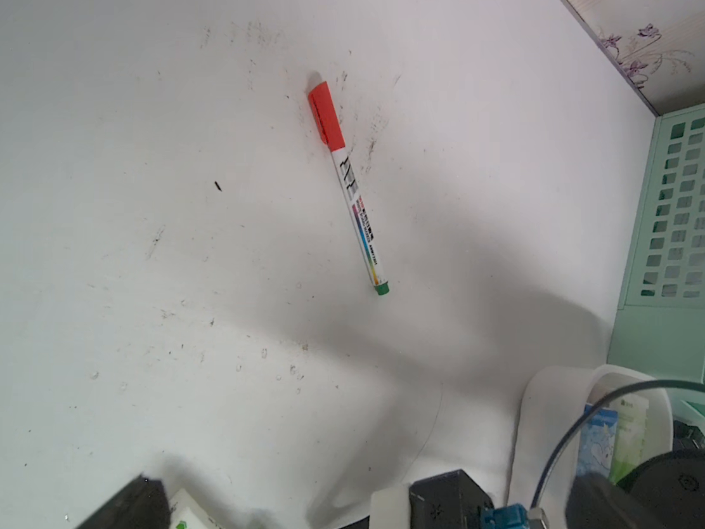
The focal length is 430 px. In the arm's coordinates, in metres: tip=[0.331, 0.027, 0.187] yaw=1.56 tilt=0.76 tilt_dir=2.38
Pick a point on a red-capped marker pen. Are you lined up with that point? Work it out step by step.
Red-capped marker pen: at (321, 96)
Going straight down, the gripper lands at: (199, 366)
Offset right in the picture: about 0.070 m
Offset up in the picture: about 0.161 m
Picture right, in the arm's axes = (cos(yaw), sin(yaw)) = (cos(1.56), sin(1.56)) = (0.011, 1.000)
Picture up, in the arm's axes = (-sin(yaw), cos(yaw)) = (-1.000, 0.011)
Move = offset right * picture right + offset up * picture up = 0.070 * (0.011, 1.000) + 0.161 * (-1.000, 0.011) = (-0.160, 0.072) m
New position = tip + move = (0.331, 0.027) + (-0.160, 0.072) = (0.171, 0.099) m
Length of the move = sqrt((-0.160)^2 + 0.072^2) = 0.175 m
Lined up (within 0.02 m)? 0.175 >= 0.02, so no
